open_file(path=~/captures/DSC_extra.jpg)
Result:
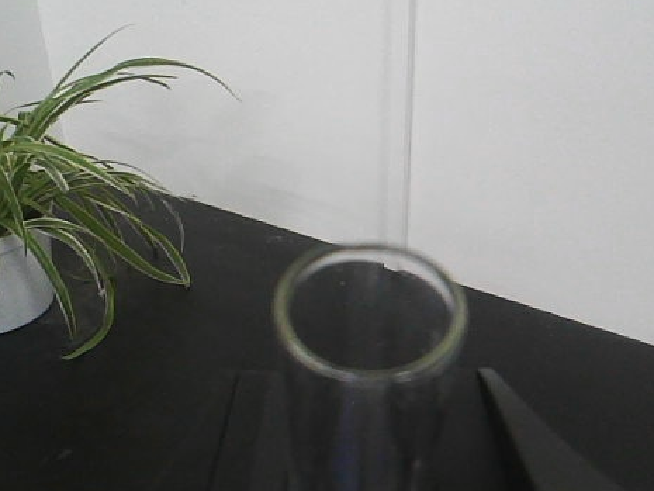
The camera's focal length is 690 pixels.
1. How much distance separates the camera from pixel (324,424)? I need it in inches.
From the viewpoint of this photo, pixel (324,424) is 3.3 inches away.
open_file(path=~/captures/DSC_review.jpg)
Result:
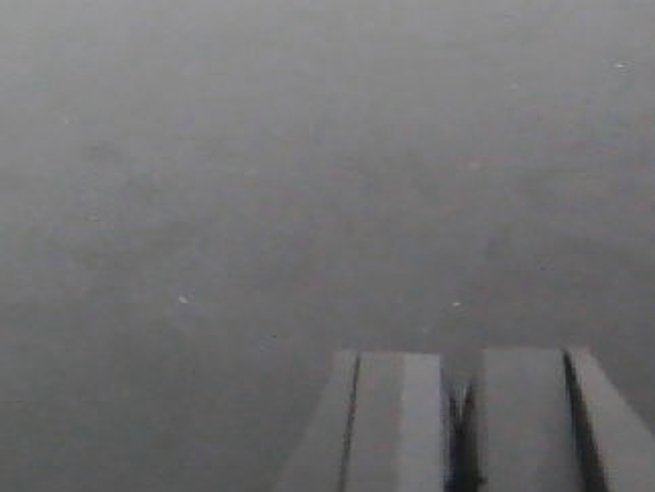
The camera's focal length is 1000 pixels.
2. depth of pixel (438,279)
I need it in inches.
Relative to the camera, pixel (438,279) sits at a depth of 12.8 inches.
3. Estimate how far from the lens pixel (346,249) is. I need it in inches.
Relative to the camera, pixel (346,249) sits at a depth of 13.5 inches.
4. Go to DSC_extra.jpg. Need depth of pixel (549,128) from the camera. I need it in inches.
The distance between the camera and pixel (549,128) comes out to 30.2 inches.
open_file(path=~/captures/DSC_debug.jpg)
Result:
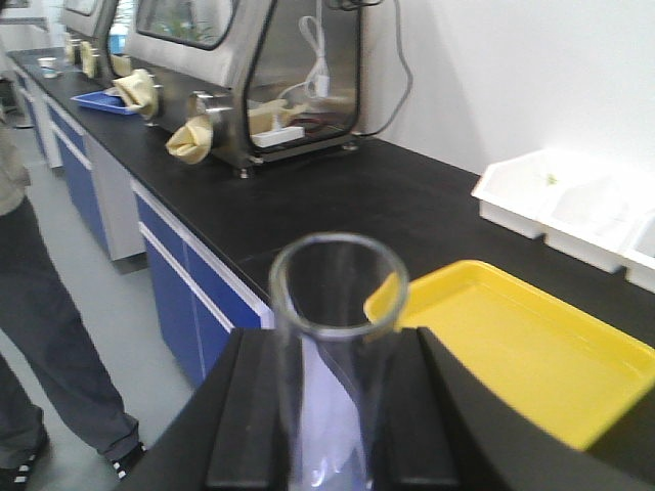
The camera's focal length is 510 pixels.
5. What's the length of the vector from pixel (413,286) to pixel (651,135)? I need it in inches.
The segment joining pixel (413,286) and pixel (651,135) has a length of 22.8 inches.
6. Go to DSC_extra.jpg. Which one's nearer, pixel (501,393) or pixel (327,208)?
Comparing pixel (501,393) and pixel (327,208), the smaller distance from the camera belongs to pixel (501,393).
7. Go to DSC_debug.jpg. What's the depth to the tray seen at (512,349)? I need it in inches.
The distance from the camera to the tray seen at (512,349) is 28.3 inches.
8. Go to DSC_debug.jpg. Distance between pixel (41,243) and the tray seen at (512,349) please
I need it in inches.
A straight line from pixel (41,243) to the tray seen at (512,349) would be 39.8 inches long.
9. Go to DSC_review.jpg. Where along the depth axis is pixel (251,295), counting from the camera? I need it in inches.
Pixel (251,295) is at a depth of 13.0 inches.
